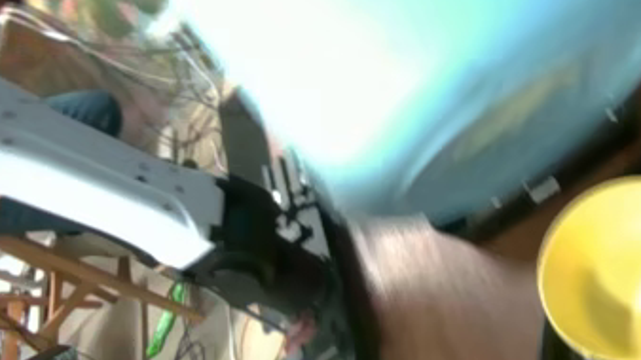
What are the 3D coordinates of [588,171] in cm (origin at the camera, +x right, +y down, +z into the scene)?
(21.0, -0.7, 46.4)

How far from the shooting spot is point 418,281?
0.537 meters

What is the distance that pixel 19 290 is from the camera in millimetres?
2288

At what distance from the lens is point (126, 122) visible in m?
2.764

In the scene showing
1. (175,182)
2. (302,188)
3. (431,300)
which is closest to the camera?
(175,182)

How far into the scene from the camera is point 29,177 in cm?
41.7

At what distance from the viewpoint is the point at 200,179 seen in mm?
500

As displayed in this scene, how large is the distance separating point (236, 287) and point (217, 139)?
2.102m

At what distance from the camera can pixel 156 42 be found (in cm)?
274.1

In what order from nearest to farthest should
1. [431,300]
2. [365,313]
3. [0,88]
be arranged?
[0,88]
[431,300]
[365,313]

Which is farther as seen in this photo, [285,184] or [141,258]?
[285,184]

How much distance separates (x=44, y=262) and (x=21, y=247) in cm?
9.4

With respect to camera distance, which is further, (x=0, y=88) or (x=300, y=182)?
(x=300, y=182)

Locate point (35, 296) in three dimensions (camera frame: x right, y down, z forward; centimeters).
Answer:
(-98.7, 40.4, 225.2)

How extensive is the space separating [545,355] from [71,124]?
0.362m

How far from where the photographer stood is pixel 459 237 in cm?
51.5

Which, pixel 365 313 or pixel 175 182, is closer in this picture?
pixel 175 182

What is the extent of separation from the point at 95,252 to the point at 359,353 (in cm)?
169.3

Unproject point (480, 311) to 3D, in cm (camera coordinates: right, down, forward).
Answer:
(12.8, 10.4, 48.2)

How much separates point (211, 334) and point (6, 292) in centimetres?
82.6

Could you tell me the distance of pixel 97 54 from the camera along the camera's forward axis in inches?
104.27

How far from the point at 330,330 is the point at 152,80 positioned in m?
2.423

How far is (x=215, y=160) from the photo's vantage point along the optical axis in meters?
2.515
